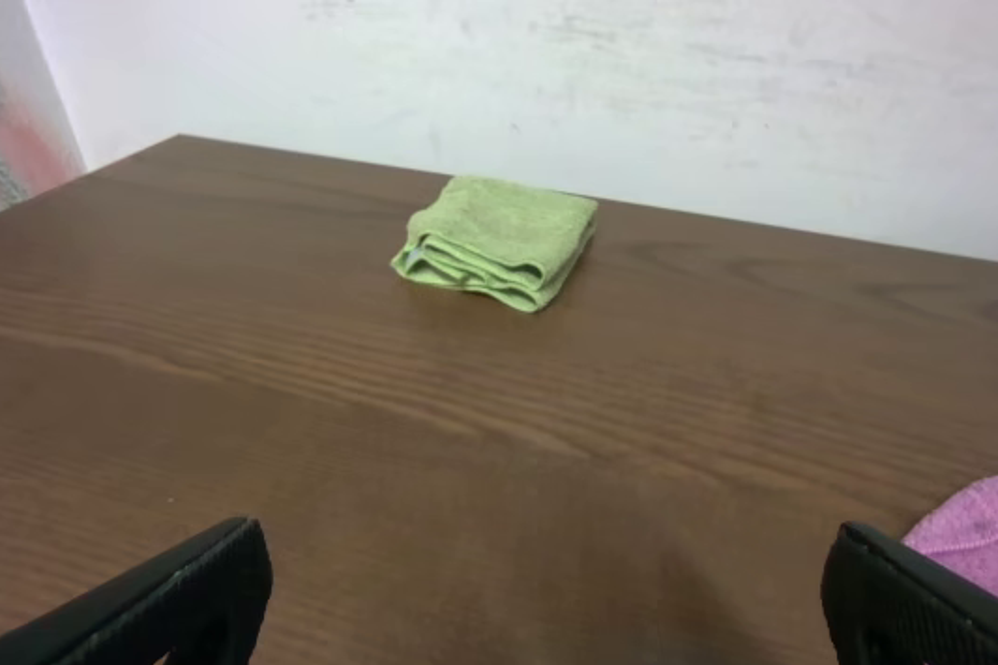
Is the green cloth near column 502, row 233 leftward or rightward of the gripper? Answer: left
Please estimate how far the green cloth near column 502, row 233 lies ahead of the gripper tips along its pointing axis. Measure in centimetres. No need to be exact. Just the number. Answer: 39
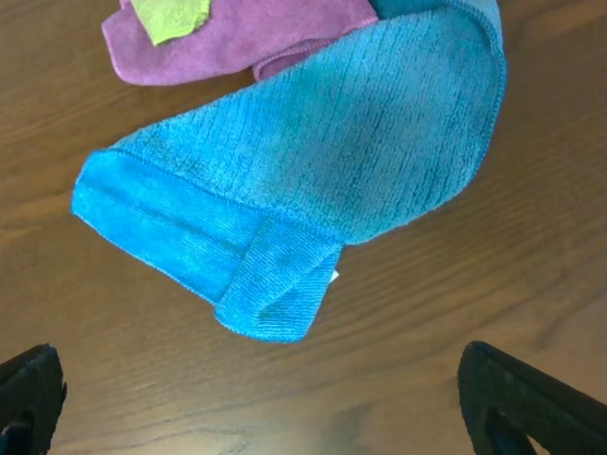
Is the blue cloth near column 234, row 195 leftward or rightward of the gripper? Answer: left
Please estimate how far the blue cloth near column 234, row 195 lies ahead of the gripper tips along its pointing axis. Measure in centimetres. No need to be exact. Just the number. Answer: 18
